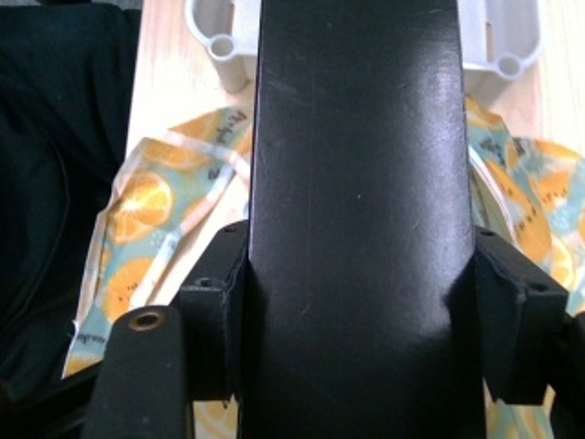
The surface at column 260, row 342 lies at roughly 81 millimeters from the camera.
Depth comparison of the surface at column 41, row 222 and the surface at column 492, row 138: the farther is the surface at column 41, row 222.
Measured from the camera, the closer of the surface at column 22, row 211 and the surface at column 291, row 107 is the surface at column 291, row 107.
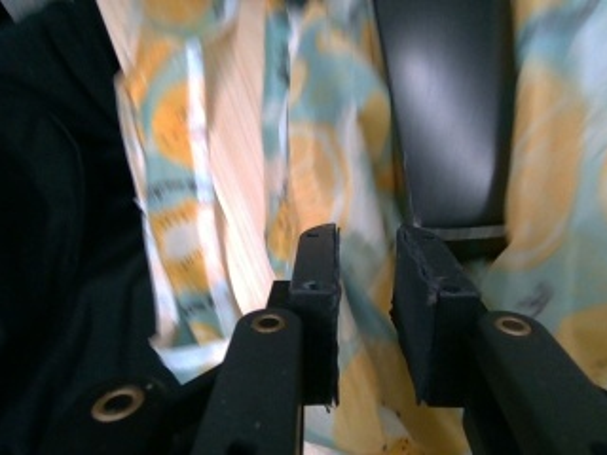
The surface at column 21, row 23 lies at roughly 333 millimeters from the camera.
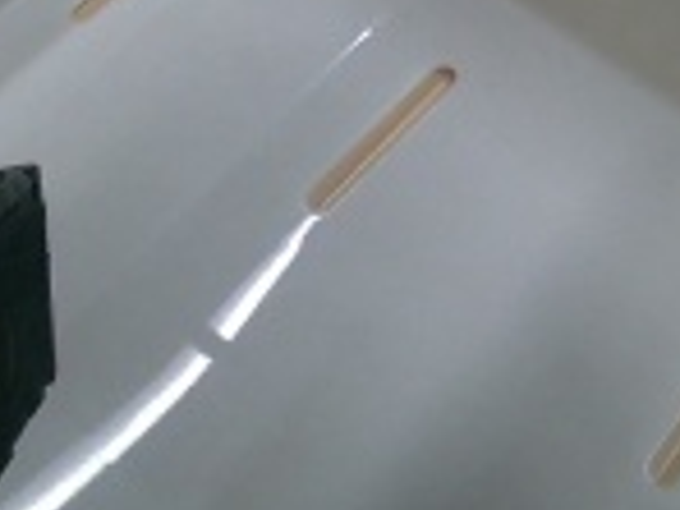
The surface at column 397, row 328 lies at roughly 152 millimeters from the camera.
